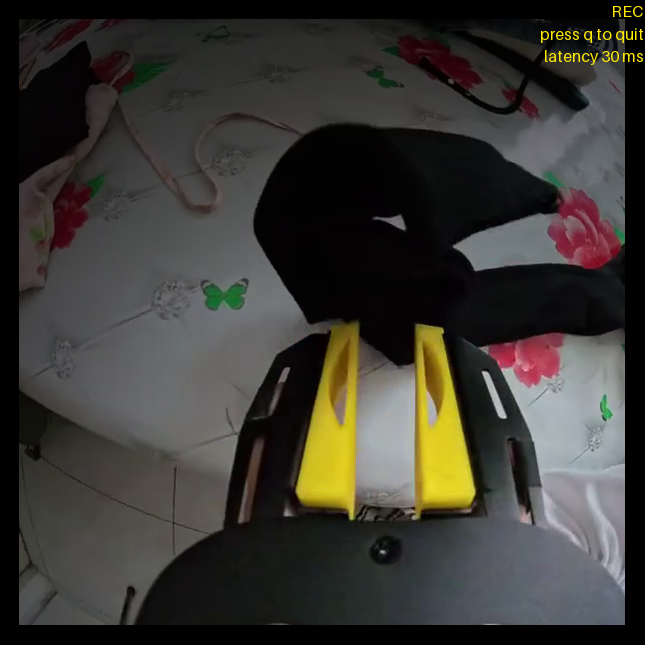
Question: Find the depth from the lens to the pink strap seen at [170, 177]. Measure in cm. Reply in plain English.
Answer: Approximately 27cm.

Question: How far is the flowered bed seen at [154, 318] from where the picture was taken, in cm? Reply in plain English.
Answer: Around 24cm.

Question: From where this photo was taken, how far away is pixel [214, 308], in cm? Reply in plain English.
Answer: That's 25cm.

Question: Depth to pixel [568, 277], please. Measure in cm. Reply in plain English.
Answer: It's roughly 27cm from the lens.

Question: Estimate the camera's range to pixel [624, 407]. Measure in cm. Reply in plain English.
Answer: The camera is 28cm from pixel [624, 407].

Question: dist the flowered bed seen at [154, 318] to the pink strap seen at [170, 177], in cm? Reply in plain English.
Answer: Looks like 15cm.

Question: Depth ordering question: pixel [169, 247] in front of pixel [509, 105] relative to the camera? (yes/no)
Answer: Yes.

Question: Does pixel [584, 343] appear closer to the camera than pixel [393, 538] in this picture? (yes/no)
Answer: No.

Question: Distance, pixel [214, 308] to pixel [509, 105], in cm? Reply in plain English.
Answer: 57cm

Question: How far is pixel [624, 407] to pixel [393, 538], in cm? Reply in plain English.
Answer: Roughly 53cm in a straight line.

